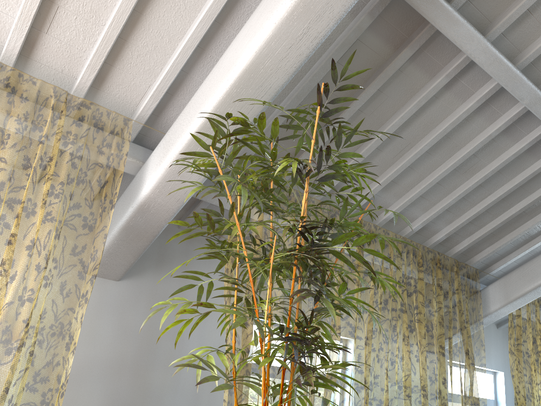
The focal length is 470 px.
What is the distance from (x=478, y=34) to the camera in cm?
299

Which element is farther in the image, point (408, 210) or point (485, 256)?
point (485, 256)

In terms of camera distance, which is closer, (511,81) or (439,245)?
(511,81)

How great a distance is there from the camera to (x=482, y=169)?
440cm

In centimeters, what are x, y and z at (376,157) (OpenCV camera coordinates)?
(91, -39, 404)

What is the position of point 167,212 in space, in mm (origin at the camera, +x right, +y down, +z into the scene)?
(-716, 68, 3247)

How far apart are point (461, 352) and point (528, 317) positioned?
29.1 ft

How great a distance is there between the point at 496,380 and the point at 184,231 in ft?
22.5

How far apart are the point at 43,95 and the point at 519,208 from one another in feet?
29.0

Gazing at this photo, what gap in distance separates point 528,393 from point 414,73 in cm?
1008

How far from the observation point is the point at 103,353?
3.56 meters

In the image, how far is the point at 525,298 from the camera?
17.5ft

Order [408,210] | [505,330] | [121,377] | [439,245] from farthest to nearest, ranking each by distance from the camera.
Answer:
[505,330], [439,245], [408,210], [121,377]

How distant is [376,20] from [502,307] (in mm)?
3885

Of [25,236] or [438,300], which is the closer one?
[25,236]

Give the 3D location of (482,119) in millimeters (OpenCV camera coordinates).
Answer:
(1765, -698, 3907)

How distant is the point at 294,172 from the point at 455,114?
7.52ft

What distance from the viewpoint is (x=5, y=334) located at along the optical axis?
8011mm

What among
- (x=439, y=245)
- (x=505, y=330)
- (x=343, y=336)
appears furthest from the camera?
(x=343, y=336)

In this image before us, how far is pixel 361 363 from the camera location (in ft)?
27.3

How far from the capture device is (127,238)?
338cm

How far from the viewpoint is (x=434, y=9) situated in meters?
2.80

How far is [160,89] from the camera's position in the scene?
3104mm
